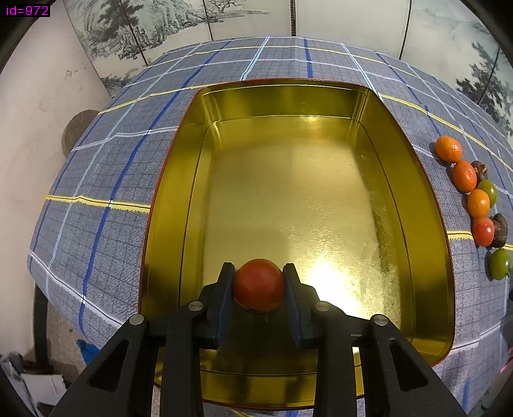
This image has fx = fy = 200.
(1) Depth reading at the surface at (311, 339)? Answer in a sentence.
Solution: The depth of the surface at (311, 339) is 6.0cm.
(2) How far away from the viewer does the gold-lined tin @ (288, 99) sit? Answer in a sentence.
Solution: The camera is separated from the gold-lined tin @ (288, 99) by 17.3cm.
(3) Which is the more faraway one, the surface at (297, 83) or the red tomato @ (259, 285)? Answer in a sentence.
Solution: Looking at the surface at (297, 83) and the red tomato @ (259, 285), the one further back is the surface at (297, 83).
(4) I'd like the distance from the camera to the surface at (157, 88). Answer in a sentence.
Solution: The z-distance from the camera to the surface at (157, 88) is 28.3cm.
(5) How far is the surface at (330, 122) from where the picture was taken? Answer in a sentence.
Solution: The distance between the lens and the surface at (330, 122) is 18.6cm.
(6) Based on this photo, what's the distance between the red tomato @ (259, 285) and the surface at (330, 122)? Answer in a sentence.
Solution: The straight-line distance between the red tomato @ (259, 285) and the surface at (330, 122) is 18.1cm.
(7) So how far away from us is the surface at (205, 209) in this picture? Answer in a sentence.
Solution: From the look of it, the surface at (205, 209) is 15.5cm from the camera.
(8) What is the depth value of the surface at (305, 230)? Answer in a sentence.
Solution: The distance between the camera and the surface at (305, 230) comes out to 14.0cm.
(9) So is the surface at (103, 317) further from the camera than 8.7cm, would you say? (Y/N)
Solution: Y.
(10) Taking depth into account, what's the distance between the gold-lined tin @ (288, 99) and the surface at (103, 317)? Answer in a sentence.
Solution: The actual distance between the gold-lined tin @ (288, 99) and the surface at (103, 317) is close to 27.6cm.
